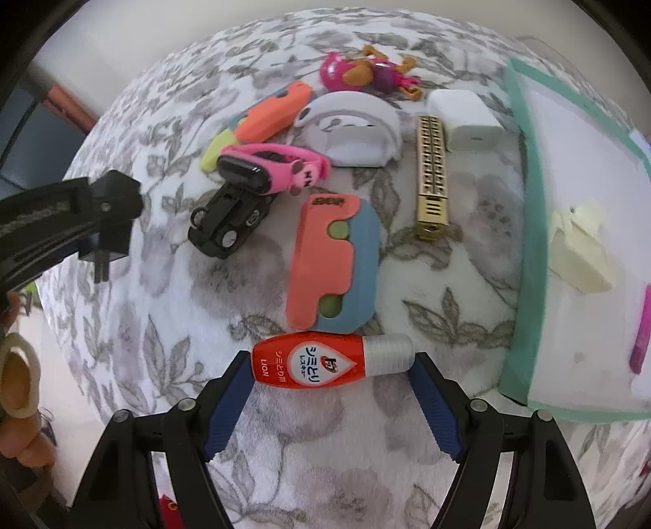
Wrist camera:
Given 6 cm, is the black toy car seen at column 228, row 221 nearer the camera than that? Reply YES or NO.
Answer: NO
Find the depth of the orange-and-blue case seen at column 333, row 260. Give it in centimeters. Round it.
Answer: 12
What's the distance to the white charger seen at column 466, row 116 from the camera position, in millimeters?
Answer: 113
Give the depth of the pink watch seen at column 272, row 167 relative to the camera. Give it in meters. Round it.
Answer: 0.12
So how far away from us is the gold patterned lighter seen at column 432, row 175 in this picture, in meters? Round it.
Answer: 0.12
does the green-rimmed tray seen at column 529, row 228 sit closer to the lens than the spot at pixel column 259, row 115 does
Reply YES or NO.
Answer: YES
